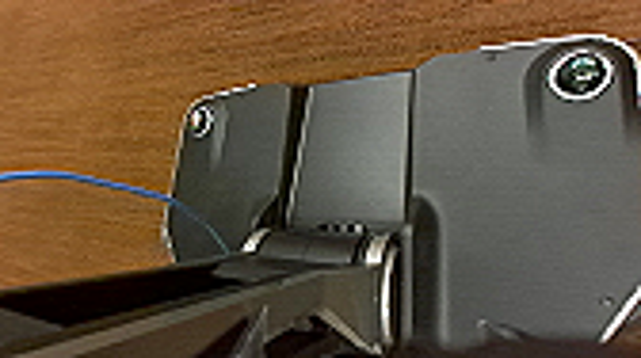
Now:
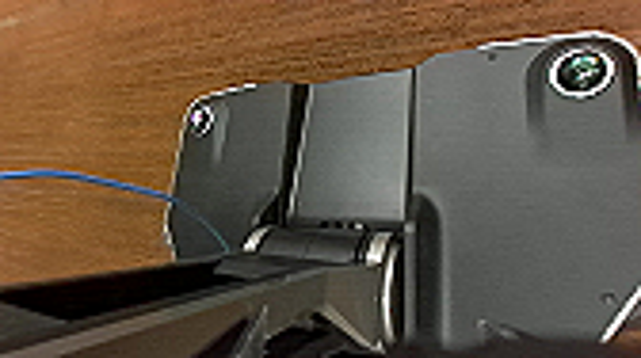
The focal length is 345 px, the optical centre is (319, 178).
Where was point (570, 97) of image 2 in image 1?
[569, 100]
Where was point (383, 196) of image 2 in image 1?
[383, 197]
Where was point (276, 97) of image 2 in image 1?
[276, 98]
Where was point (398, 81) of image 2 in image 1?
[398, 82]
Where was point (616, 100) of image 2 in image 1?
[614, 104]
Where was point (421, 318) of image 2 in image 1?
[420, 319]
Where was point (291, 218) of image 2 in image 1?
[291, 218]
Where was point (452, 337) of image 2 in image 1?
[449, 336]
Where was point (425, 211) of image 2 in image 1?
[424, 215]
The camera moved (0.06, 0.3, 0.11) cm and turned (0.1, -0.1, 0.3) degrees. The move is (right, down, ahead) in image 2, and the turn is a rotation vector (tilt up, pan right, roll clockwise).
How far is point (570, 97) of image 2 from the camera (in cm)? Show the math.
In image 1: (569, 100)
Lens distortion: small
Without the rotation = (569, 100) rotated by (-0.1, 0.1, -0.3) degrees = (569, 99)
Shift in y = 99 - 97 = 2 px, too small to triangulate
Estimated depth ≈ 36.8 cm
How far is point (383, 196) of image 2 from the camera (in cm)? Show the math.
In image 1: (383, 197)
Lens distortion: small
Without the rotation = (383, 197) rotated by (-0.1, 0.1, -0.3) degrees = (384, 197)
Shift in x = 384 - 383 = 1 px, too small to triangulate
Estimated depth ≈ 46.3 cm
